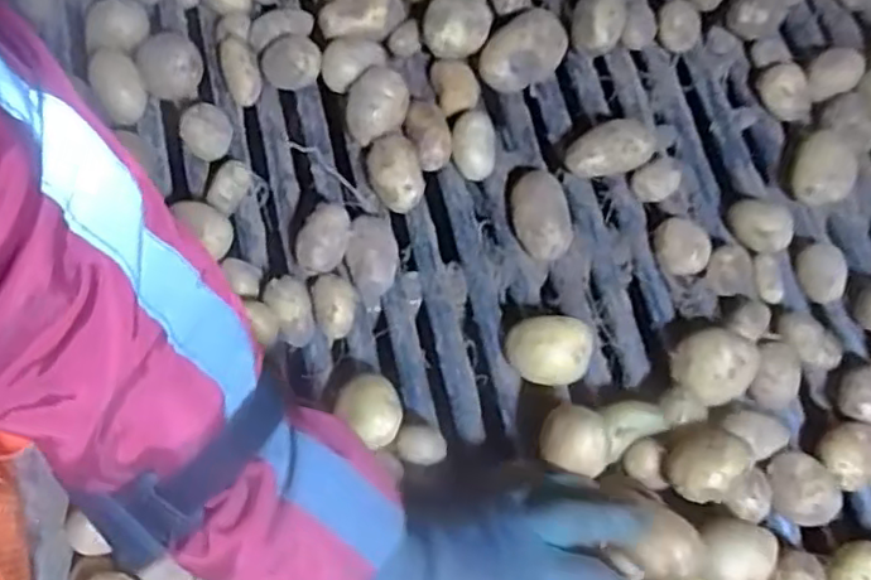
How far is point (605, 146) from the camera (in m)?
0.557
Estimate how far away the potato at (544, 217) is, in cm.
56.1
